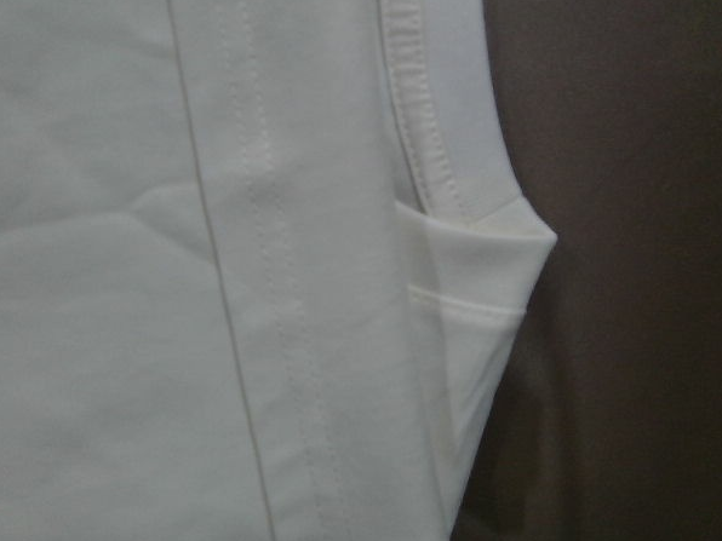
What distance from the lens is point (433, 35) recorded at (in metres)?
0.152

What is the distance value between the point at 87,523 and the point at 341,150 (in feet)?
0.404

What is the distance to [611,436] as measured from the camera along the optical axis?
16.6cm

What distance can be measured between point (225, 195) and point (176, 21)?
0.046 meters

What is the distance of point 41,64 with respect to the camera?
14.1cm

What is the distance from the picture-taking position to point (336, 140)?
153mm

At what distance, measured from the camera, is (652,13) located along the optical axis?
15.8 centimetres

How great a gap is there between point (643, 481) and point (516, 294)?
0.071 m

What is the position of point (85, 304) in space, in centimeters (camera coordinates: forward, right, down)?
(14.9, -7.3, 0.9)

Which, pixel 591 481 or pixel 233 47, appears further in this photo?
pixel 591 481

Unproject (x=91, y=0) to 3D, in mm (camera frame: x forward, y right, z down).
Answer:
(140, -68, -68)

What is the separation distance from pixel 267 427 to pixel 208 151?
0.253ft

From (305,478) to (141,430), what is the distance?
0.155 feet

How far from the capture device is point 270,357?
0.156 meters

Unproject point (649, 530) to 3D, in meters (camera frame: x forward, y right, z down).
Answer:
(0.170, 0.087, 0.079)

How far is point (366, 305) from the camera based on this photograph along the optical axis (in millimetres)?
157

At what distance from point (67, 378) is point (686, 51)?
19.5cm

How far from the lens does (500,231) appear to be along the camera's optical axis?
0.519 feet

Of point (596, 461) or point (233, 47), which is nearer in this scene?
point (233, 47)

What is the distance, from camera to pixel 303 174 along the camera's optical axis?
153 millimetres
